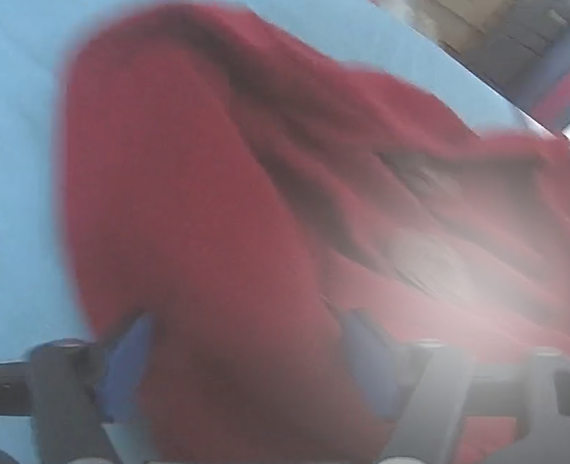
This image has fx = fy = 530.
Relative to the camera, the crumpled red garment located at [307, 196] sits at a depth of 24.0 cm.
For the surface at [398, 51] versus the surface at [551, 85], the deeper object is the surface at [551, 85].
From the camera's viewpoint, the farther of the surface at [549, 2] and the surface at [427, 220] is the surface at [549, 2].
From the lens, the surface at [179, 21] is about 22.5 cm away.
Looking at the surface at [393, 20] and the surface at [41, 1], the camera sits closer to the surface at [41, 1].
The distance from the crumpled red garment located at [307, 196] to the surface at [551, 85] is 107.9 cm.
